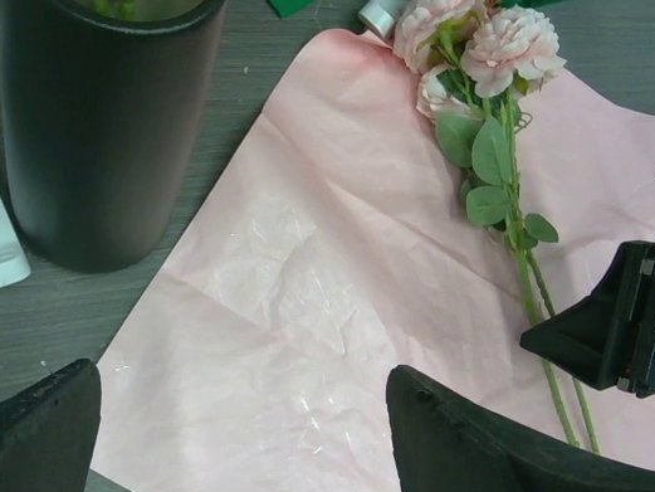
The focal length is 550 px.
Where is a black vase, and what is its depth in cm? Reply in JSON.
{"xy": [103, 76], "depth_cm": 17.9}
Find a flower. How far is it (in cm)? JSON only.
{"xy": [514, 44], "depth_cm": 39.4}
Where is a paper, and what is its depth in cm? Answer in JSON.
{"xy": [333, 277], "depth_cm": 39.6}
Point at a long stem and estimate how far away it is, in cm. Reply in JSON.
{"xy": [533, 261], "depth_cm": 45.5}
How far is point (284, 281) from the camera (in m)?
0.39
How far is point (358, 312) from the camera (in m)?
0.40
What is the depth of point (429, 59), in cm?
44.8
